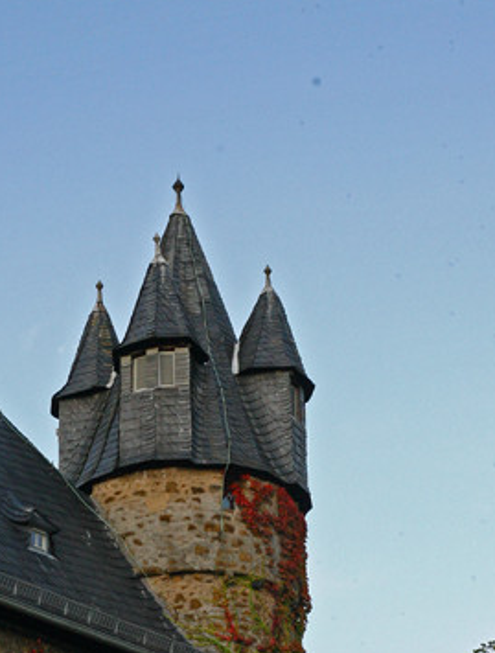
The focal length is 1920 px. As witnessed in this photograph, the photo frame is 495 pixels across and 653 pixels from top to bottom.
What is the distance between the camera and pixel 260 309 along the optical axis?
97.6 feet

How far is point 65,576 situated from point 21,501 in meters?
1.41

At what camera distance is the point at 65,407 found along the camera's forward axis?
29838mm

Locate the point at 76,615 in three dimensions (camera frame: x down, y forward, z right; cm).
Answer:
(343, 2265, -203)

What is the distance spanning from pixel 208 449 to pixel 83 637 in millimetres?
4890

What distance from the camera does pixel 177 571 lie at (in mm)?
25776

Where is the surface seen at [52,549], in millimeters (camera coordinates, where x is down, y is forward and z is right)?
(2865, 24585, -2514)

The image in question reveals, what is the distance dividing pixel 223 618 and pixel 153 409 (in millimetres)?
3401

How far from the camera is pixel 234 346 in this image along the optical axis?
2940 cm

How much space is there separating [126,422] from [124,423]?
0.04 metres

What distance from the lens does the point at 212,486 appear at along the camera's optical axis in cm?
2657

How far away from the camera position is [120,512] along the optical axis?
87.6 ft

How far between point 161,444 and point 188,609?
2530 millimetres

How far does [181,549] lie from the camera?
2597cm

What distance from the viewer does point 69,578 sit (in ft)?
79.2

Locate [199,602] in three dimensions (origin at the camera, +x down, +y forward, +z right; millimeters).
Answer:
(3688, 25524, -636)

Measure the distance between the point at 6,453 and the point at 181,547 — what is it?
269cm

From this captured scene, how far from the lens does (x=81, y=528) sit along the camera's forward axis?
25938mm
